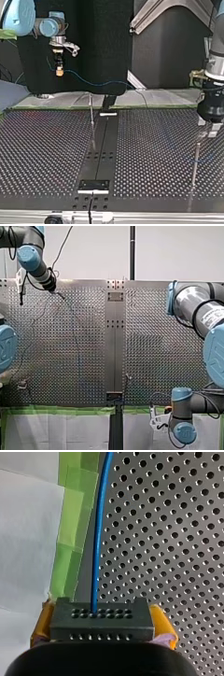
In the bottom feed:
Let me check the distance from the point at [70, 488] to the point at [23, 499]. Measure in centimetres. roughly 7.0 centimetres
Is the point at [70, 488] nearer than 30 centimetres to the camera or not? no
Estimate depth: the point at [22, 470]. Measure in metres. roughly 0.369 metres
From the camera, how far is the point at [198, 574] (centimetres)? roughly 40.3 centimetres
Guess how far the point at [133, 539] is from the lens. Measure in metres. roughly 0.389 metres
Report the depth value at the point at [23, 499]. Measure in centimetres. roughly 38.6 centimetres
